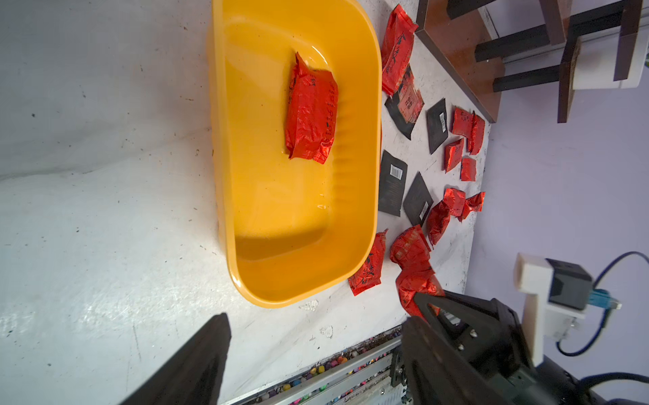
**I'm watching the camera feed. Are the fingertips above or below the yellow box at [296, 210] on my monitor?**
Below

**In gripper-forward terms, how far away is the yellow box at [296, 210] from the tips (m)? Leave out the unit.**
0.16

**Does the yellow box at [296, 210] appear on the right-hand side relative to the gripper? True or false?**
False

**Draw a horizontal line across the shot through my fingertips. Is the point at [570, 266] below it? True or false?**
False

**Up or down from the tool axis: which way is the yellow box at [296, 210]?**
down

